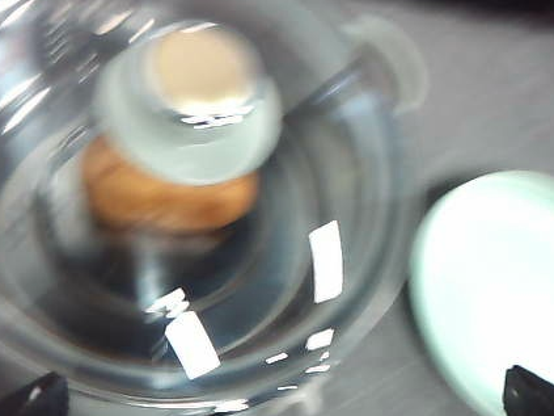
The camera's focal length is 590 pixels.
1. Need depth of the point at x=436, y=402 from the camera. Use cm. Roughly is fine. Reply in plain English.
41 centimetres.
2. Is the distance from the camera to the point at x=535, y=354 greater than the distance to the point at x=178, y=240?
Yes
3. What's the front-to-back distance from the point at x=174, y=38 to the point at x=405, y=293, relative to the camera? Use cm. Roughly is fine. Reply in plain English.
The point at x=405, y=293 is 21 centimetres farther back.
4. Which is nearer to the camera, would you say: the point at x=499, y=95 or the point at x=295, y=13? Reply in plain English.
Closer: the point at x=295, y=13
